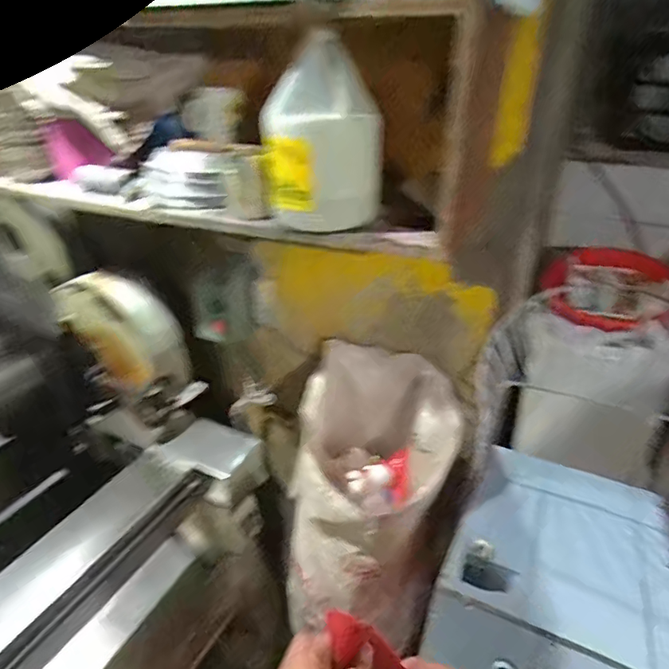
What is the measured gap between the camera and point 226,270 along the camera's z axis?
3.811ft

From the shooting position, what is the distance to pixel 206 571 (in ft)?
3.77

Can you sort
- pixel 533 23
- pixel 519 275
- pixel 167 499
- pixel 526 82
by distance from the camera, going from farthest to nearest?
pixel 519 275, pixel 167 499, pixel 526 82, pixel 533 23

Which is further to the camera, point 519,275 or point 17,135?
point 519,275

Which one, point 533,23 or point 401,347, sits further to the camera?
point 401,347

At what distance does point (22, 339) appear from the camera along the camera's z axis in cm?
106.4

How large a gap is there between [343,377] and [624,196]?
1595mm

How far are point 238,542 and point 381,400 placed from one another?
450mm

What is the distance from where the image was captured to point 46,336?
1083mm

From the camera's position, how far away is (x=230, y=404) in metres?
1.31

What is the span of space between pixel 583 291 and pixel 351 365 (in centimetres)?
101.8

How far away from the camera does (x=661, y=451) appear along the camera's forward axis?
5.540ft

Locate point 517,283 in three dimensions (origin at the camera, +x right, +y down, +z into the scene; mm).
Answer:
(575, -161, 1631)

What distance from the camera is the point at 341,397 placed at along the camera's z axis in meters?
1.15

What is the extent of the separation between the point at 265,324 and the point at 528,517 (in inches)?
26.37

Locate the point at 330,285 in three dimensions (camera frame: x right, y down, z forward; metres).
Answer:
(-0.009, -0.104, 1.099)

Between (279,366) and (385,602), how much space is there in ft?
1.80

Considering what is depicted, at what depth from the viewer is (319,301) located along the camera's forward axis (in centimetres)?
112.8

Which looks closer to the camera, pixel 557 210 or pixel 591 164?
pixel 591 164

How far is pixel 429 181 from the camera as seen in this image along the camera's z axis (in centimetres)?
71.5

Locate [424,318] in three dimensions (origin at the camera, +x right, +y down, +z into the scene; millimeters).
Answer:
(179, -32, 1027)

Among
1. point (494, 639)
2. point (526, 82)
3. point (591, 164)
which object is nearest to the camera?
point (494, 639)

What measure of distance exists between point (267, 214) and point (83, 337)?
615 millimetres
